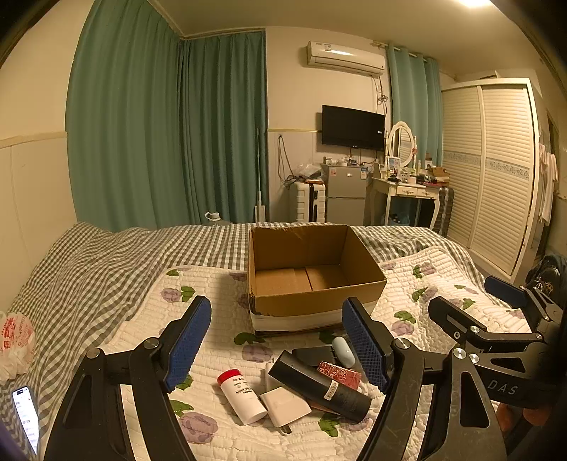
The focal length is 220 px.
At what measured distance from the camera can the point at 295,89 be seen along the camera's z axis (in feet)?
6.145

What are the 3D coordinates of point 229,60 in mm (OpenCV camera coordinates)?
(-494, -1988, 1724)

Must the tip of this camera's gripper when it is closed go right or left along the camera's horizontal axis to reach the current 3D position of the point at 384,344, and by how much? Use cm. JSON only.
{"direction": "right", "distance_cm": 4.7}

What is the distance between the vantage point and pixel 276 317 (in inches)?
12.14

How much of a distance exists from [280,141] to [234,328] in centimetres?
211.0

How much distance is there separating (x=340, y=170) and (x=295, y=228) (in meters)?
1.623

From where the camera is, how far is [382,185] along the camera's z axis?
1.940 metres

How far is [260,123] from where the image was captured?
2.030m

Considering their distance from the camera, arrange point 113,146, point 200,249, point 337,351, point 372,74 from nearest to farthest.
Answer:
point 337,351 < point 200,249 < point 113,146 < point 372,74

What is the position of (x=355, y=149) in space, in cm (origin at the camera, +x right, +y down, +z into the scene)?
(86.3, -100.1, 208.2)

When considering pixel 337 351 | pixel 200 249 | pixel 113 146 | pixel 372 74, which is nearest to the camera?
pixel 337 351

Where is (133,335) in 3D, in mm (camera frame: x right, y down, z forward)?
(-214, 140, 256)

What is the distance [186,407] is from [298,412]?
13.8 centimetres

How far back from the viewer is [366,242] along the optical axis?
0.597 m

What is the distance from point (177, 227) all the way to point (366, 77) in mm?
2530

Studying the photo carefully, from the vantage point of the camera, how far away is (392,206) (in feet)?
7.129

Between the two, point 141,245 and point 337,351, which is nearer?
point 337,351

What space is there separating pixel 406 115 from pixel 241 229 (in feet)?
8.093

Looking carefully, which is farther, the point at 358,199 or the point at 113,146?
the point at 358,199

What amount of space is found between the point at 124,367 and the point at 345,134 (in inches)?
94.32

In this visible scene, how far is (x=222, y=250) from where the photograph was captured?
0.554 m

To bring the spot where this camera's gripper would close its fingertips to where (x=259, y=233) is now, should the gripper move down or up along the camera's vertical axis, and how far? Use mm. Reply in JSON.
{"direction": "up", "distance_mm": 53}

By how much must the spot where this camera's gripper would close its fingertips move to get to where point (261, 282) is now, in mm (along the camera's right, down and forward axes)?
(-29, 51, 332)

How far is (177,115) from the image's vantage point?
1840mm

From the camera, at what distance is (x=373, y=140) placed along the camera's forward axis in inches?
78.83

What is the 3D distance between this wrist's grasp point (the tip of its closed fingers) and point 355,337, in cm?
5.4

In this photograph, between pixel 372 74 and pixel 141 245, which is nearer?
pixel 141 245
